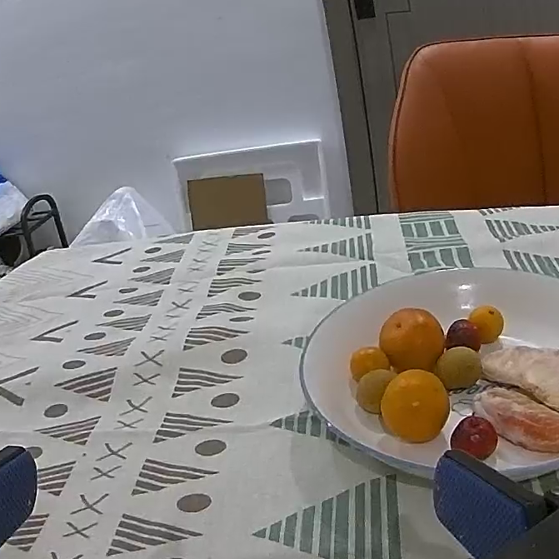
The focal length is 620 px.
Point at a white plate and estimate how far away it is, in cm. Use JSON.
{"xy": [545, 311], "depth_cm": 37.9}
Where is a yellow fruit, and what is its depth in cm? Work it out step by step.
Location: (415, 406)
Edges: (399, 437), (431, 373)
Size in pixels = sqrt((431 - 399)^2 + (437 - 373)^2) = 72 px
Physical size: about 3.8 cm
Distance from the camera = focal length * physical size / size in pixels = 620 * 3.8 / 72 = 32.7 cm
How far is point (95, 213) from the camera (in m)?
1.915
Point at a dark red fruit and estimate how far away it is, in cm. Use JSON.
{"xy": [461, 334], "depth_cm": 37.5}
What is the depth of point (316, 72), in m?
1.717
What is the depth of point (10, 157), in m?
2.072
